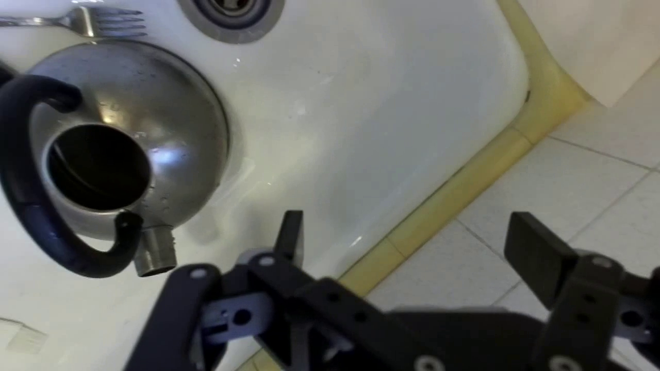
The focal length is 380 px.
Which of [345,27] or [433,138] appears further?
[345,27]

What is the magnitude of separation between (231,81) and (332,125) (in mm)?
126

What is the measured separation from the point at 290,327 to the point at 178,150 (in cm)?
26.8

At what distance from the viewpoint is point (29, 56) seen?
36.6 centimetres

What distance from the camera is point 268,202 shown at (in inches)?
18.60

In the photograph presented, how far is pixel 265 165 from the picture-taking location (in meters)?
0.461

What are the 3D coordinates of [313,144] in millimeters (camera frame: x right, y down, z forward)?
(-23, -52, 462)

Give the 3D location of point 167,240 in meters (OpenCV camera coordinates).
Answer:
(-0.153, 0.049, 0.349)

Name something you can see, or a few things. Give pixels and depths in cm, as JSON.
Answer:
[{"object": "fork", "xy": [98, 22], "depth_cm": 36.3}]

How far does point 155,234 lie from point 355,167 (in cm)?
23.0

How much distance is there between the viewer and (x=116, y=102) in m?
0.296

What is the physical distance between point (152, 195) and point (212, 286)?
0.819 feet

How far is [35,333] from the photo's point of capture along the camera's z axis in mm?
466

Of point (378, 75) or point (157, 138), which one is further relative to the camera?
point (378, 75)

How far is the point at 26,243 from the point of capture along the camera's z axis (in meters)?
0.430

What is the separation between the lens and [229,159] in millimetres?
450

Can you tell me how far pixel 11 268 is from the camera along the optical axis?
435 mm

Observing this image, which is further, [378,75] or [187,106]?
[378,75]
